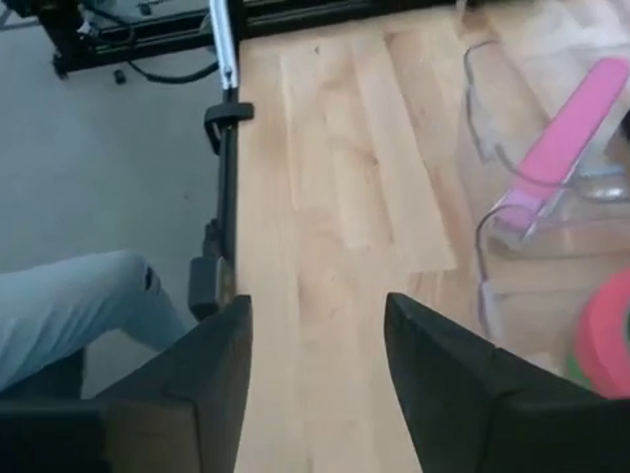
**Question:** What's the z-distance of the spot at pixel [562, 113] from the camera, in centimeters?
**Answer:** 36.8 centimeters

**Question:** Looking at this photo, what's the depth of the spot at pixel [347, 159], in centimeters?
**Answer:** 46.2 centimeters

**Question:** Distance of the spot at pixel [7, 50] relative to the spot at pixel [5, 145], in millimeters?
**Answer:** 927 millimeters

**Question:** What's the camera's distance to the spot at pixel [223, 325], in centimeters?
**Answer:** 8.3 centimeters

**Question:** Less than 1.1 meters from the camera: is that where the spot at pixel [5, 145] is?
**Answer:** no

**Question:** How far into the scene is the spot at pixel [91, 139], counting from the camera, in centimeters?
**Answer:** 182.6 centimeters

